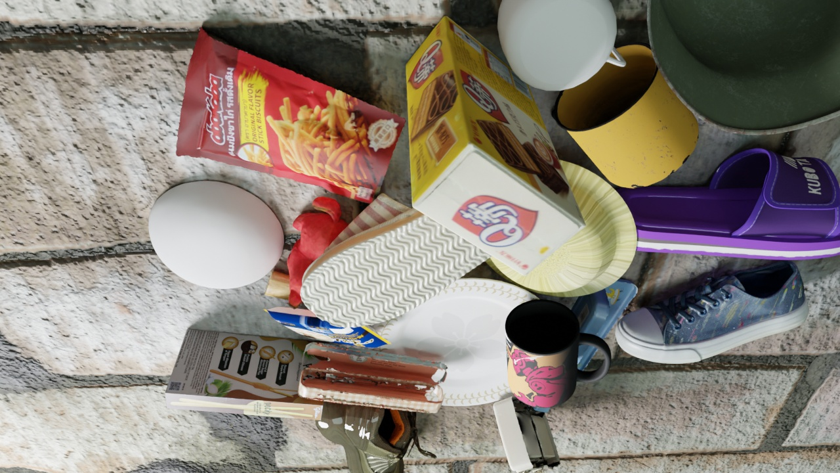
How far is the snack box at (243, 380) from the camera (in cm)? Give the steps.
Endpoints: (166, 389), (322, 403)
True size: about 20.0 cm
Size in the image = sqrt((322 - 166)^2 + (403 - 389)^2) = 157 px
Focal length: about 600 px
Depth = focal length * true size / size in the image = 600 * 20.0 / 157 = 76.4 cm
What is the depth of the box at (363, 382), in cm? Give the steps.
Endpoints: (300, 374), (443, 393)
True size: about 18.0 cm
Size in the image = sqrt((443 - 300)^2 + (393 - 374)^2) = 144 px
Depth = focal length * true size / size in the image = 600 * 18.0 / 144 = 75.0 cm
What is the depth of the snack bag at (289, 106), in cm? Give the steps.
Endpoints: (185, 88), (388, 167)
True size: about 21.4 cm
Size in the image = sqrt((388 - 185)^2 + (167 - 88)^2) = 218 px
Depth = focal length * true size / size in the image = 600 * 21.4 / 218 = 58.9 cm
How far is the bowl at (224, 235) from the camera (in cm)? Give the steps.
Endpoints: (148, 234), (284, 234)
True size: about 15.1 cm
Size in the image = 284 - 148 = 136 px
Depth = focal length * true size / size in the image = 600 * 15.1 / 136 = 66.6 cm
